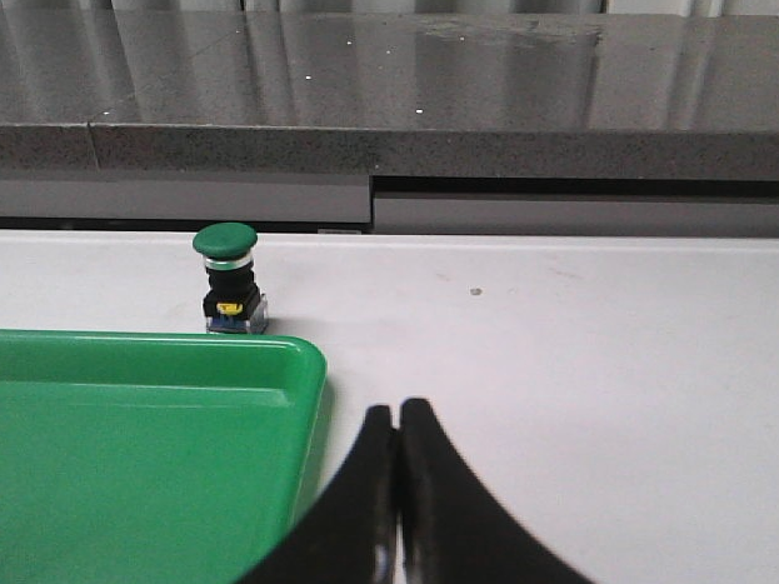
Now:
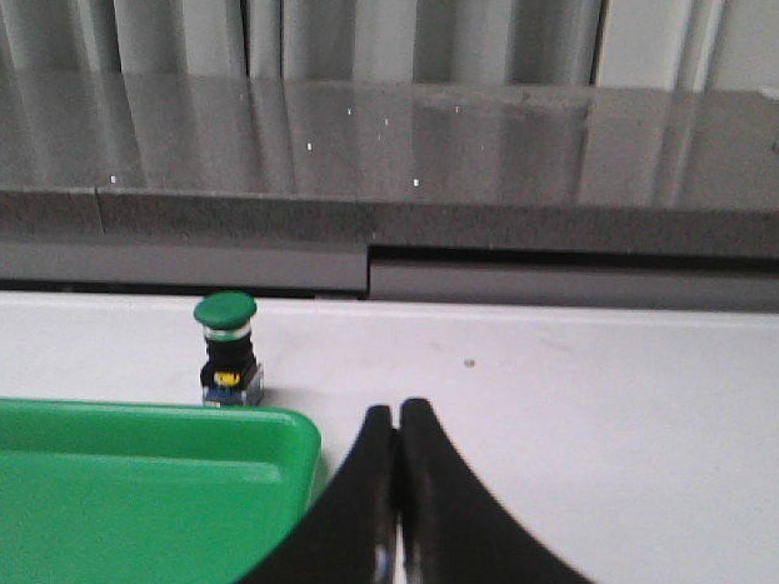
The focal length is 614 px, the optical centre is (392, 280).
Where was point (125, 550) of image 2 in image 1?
[133, 472]
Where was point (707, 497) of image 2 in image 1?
[717, 416]
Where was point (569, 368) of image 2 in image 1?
[577, 296]
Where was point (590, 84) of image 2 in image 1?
[601, 12]
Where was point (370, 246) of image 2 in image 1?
[373, 177]
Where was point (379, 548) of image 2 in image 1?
on the gripper
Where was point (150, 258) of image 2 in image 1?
[149, 193]
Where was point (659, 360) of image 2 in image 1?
[669, 287]
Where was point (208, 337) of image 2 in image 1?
[208, 266]
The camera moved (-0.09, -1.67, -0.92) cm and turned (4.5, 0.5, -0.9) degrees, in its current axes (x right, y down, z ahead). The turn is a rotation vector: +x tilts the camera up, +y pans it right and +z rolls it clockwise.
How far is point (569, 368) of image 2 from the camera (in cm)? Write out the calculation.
Same point in image 1: (577, 296)
Lens distortion: small
With the camera's turn undone = (577, 296) rotated by (-4.5, -0.5, 0.9) degrees = (571, 347)
Shift in y = 347 − 368 = -21 px
Pixels from centre = 347 − 280 = 67 px
Depth = (focal length × move down − pixels from centre × move ahead) / shift = (614 × (-1.67) − 67 × (-0.92)) / (-21) = (-1025.38 − (-61.64)) / (-21) = -963.74 / (-21) = 45.9 cm
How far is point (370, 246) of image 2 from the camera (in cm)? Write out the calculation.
Same point in image 1: (373, 177)
Lens distortion: small
With the camera's turn undone = (373, 177) rotated by (-4.5, -0.5, 0.9) degrees = (369, 226)
Shift in y = 226 − 246 = -20 px
Pixels from centre = 226 − 280 = -54 px
Depth = (focal length × move down − pixels from centre × move ahead) / shift = (614 × (-1.67) − (-54) × (-0.92)) / (-20) = (-1025.38 − 49.68) / (-20) = -1075.06 / (-20) = 53.8 cm
